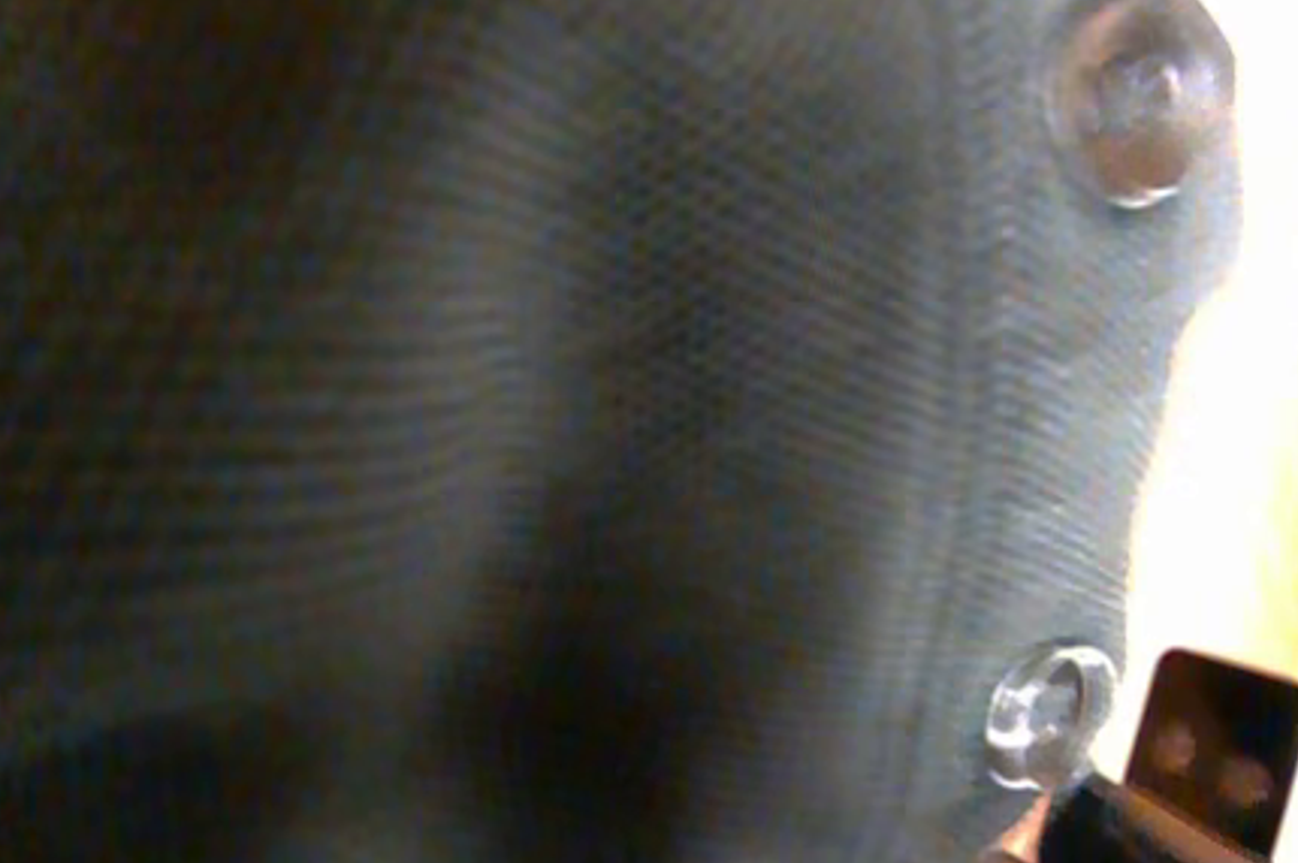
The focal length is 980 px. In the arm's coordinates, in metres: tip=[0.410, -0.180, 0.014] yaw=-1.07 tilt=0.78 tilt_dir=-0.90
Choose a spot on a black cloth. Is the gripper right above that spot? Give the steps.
Black cloth: pixel (412, 348)
Where the gripper would land: (609, 807)
Gap right in the picture ~ -0.014 m
Gap up in the picture ~ 0.047 m
Picture right, in the arm's axes = (cos(yaw), sin(yaw)) = (cos(-1.07), sin(-1.07)) = (0.480, -0.877)
Picture up, in the arm's axes = (-sin(yaw), cos(yaw)) = (0.877, 0.480)
Move = gap right * picture right + gap up * picture up = -0.014 * (0.480, -0.877) + 0.047 * (0.877, 0.480) = (0.034, 0.035) m
Target = tip + move = (0.410, -0.180) + (0.034, 0.035) = (0.444, -0.145) m
Length of the move = sqrt(0.034**2 + 0.035**2) = 0.049 m
Lined up (within 0.02 m)? 0.049 >= 0.02, so no
